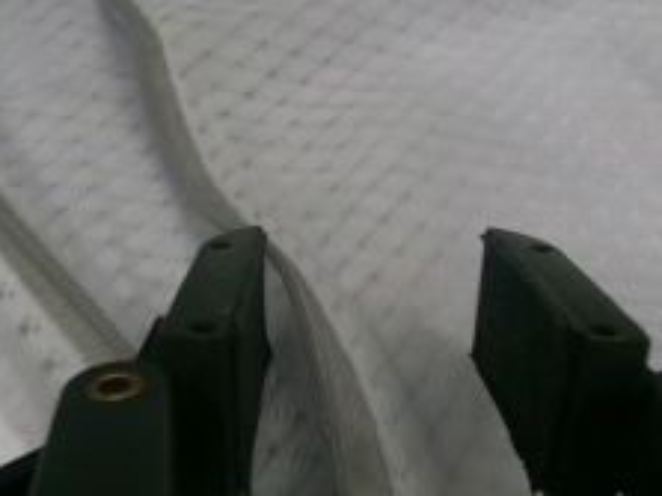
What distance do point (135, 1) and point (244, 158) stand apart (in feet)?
0.175

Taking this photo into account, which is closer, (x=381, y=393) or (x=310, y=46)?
(x=381, y=393)

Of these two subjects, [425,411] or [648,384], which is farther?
[425,411]

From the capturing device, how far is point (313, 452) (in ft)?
0.281

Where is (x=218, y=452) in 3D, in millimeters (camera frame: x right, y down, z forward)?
(-13, 23, 72)

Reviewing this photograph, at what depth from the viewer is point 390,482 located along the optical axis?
0.083 meters

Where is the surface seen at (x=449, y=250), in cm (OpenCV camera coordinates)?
(2.2, 0.1, 12.1)

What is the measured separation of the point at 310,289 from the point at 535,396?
37mm

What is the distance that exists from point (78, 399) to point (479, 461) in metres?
0.059

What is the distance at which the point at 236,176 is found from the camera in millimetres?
125

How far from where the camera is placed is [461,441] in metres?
0.095

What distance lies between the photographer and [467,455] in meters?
0.095

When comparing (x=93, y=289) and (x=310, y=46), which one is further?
(x=310, y=46)

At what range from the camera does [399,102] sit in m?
0.140

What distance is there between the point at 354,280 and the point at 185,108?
2.04 inches

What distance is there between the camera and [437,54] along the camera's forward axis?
0.149 meters

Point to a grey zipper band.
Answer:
(158,93)

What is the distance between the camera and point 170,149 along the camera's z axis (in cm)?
12.7
